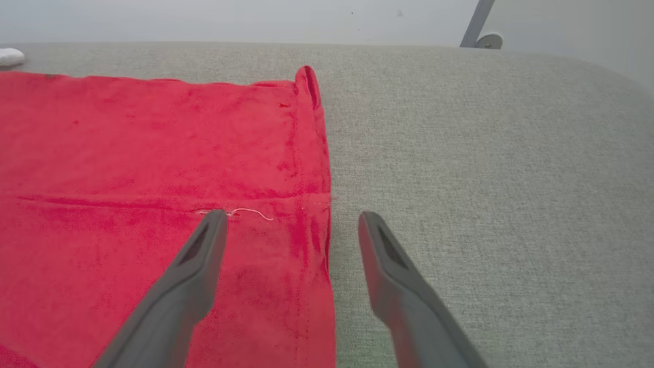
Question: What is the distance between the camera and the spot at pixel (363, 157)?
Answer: 23.3 centimetres.

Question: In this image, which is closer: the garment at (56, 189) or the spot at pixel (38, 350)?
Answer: The spot at pixel (38, 350).

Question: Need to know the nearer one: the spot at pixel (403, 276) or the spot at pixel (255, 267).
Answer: The spot at pixel (403, 276).

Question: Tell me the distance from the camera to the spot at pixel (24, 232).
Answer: 16.8 centimetres.

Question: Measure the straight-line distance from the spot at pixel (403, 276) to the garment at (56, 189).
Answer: 21.5 centimetres.

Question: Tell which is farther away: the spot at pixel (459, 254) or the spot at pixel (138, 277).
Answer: The spot at pixel (459, 254).

